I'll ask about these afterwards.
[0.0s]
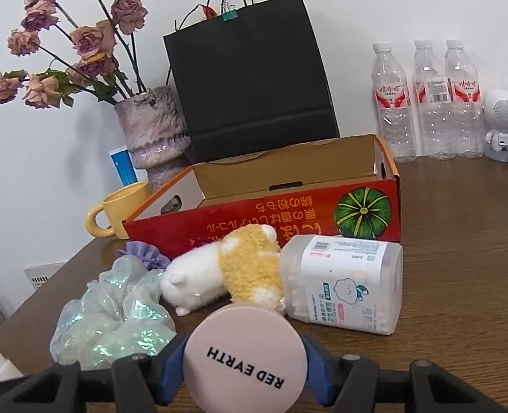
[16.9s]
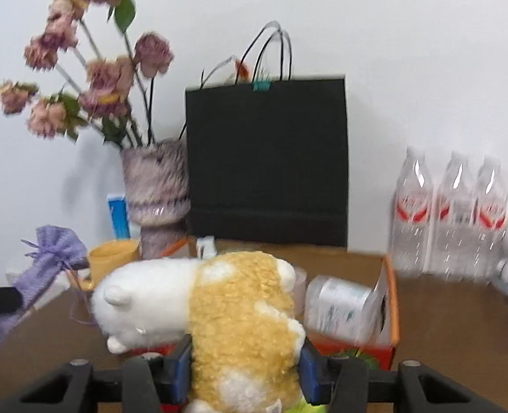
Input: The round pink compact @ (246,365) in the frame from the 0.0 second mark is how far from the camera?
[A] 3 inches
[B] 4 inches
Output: [B]
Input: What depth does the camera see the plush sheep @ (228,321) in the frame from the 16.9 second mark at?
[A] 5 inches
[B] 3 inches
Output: [A]
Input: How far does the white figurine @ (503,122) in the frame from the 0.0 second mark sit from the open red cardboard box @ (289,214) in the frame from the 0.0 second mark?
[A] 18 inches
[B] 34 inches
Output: [A]
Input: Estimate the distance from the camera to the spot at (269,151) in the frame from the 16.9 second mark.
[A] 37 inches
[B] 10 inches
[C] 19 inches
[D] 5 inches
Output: [C]
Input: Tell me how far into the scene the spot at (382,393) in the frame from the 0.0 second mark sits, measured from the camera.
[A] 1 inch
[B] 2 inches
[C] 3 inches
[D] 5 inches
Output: [C]
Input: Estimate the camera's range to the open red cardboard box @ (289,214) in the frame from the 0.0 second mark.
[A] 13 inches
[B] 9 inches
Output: [A]
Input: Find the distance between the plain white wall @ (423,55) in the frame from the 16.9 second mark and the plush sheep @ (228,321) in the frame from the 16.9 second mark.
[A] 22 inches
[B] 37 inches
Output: [A]
